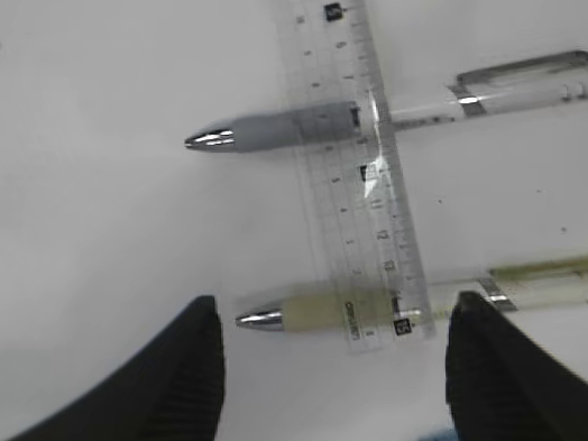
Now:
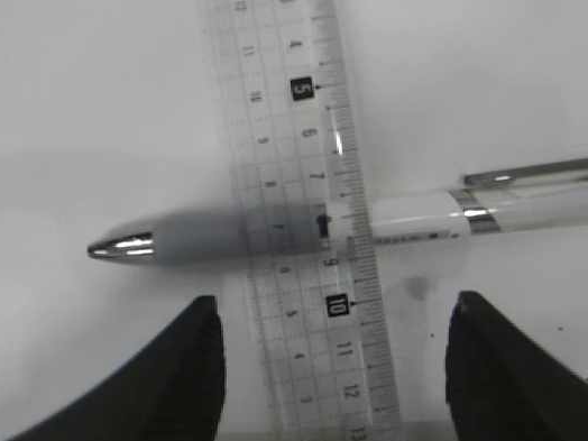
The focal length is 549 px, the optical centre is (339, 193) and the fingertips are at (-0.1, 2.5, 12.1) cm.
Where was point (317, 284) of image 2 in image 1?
[353, 158]
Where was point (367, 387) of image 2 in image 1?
[393, 232]
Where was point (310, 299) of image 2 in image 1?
[348, 169]
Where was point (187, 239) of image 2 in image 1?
[258, 128]
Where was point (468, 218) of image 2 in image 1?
[462, 104]
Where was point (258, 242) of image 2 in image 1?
[308, 129]
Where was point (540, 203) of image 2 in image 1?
[515, 91]
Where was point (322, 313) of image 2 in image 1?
[358, 179]
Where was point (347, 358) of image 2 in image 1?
[378, 211]
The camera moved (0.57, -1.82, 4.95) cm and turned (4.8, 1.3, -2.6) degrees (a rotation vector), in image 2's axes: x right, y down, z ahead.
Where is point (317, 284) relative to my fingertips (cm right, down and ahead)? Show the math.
Same point in image 1: (353, 158)
Lens distortion: small
With the camera's turn undone = (353, 158) rotated by (-4.8, -1.3, 2.6) degrees = (341, 204)
Parallax in y = 204 - 284 = -80 px
Pixels from centre = 204 - 193 = 11 px
Depth = (focal length × move down - pixels from centre × move ahead) / parallax = (549 × (-1.82) - 11 × 4.95) / (-80) = (-999.18 - 54.45) / (-80) = -1053.63 / (-80) = 13.2 cm
Right of the camera = (x - centre x) × depth / focal length = (317 - 339) × 13.2 / 549 = -0.5 cm
Down from the camera = (y - centre y) × depth / focal length = (284 - 193) × 13.2 / 549 = 2.2 cm
From the fingertips = (right, down, depth) - fingertips = (-0.5, 2.2, 13.2) - (-0.1, 2.5, 12.1) = (-0.4, -0.3, 1.1) cm
Between the fingers? maybe
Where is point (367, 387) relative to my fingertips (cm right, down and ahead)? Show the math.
Same point in image 1: (393, 232)
Lens distortion: small
With the camera's turn undone = (393, 232) rotated by (-4.8, -1.3, 2.6) degrees = (378, 281)
Parallax in y = 281 - 387 = -106 px
Pixels from centre = 281 - 193 = 88 px
Depth = (focal length × move down - pixels from centre × move ahead) / parallax = (549 × (-1.82) - 88 × 4.95) / (-106) = (-999.18 - 435.6) / (-106) = -1434.78 / (-106) = 13.5 cm
Right of the camera = (x - centre x) × depth / focal length = (367 - 339) × 13.5 / 549 = 0.7 cm
Down from the camera = (y - centre y) × depth / focal length = (387 - 193) × 13.5 / 549 = 4.8 cm
From the fingertips = (right, down, depth) - fingertips = (0.7, 4.8, 13.5) - (-0.1, 2.5, 12.1) = (0.8, 2.3, 1.4) cm
Between the fingers? no
